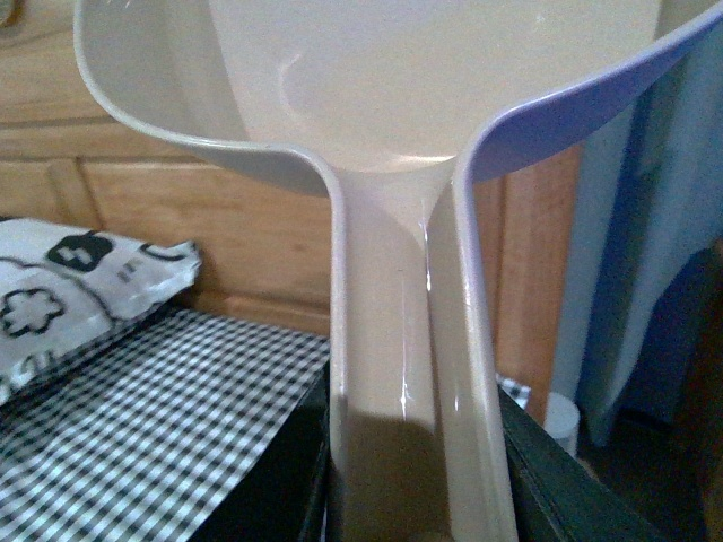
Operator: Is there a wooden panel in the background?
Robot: Yes, there is.
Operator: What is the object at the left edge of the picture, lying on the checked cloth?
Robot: It is a white pillow with a dark pattern on it.
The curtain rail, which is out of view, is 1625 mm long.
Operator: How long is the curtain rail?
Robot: 1625 mm
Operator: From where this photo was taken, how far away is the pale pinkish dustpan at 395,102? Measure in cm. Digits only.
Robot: 18.3
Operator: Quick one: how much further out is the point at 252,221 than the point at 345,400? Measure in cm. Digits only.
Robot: 58.4
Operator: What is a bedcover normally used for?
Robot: It is used to cover a bed, keeping it neat and clean.
